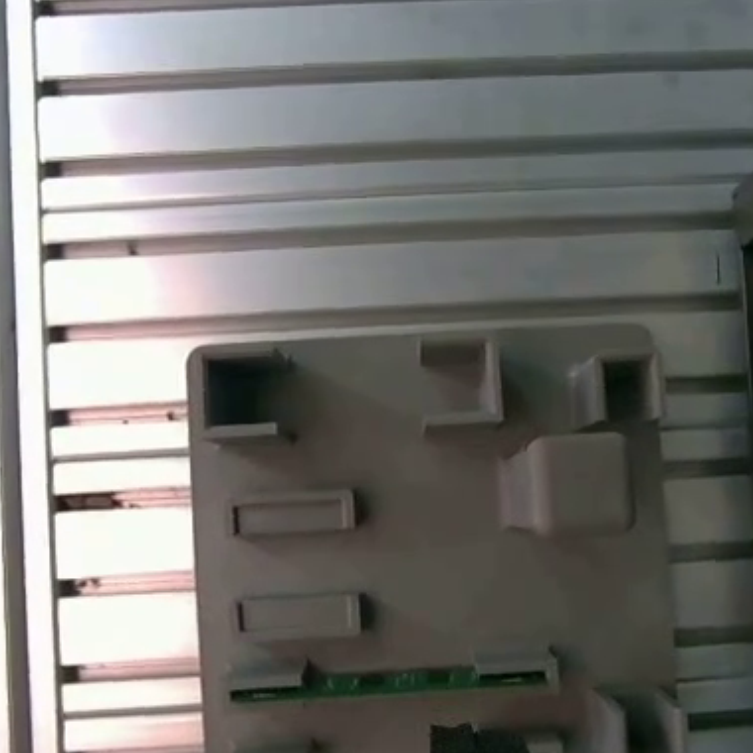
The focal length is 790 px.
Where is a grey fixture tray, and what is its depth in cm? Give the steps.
Position in the image: (427, 512)
Endpoints: (196, 571), (667, 546)
Size in pixels = √((667 − 196)² + (571 − 546)²) = 472 px
Real size ≈ 21.6 cm
Depth = focal length × real size ÷ size in pixels = 790 × 21.6 ÷ 472 = 36.2 cm
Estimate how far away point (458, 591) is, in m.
0.359
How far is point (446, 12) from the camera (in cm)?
37.6
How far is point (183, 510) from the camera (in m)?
0.365
